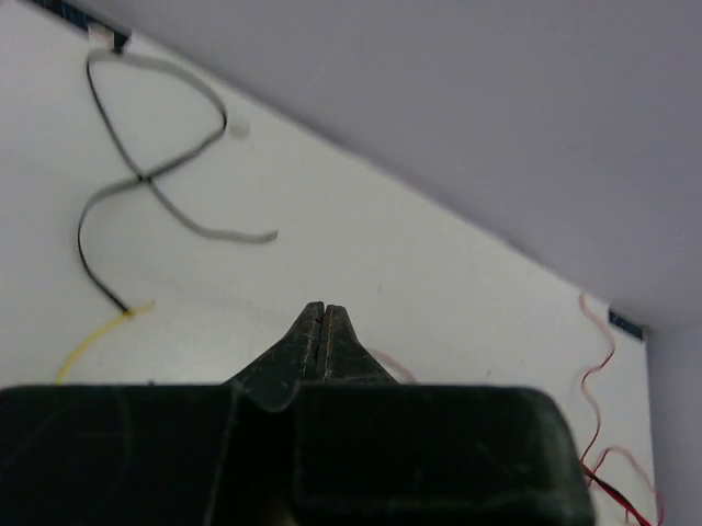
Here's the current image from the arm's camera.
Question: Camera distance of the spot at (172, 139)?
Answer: About 50.3 cm from the camera.

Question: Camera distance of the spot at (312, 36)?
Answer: About 45.0 cm from the camera.

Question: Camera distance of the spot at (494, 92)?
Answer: About 45.8 cm from the camera.

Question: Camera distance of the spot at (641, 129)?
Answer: About 45.5 cm from the camera.

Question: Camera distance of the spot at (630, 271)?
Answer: About 68.2 cm from the camera.

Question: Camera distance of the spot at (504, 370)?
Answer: About 63.6 cm from the camera.

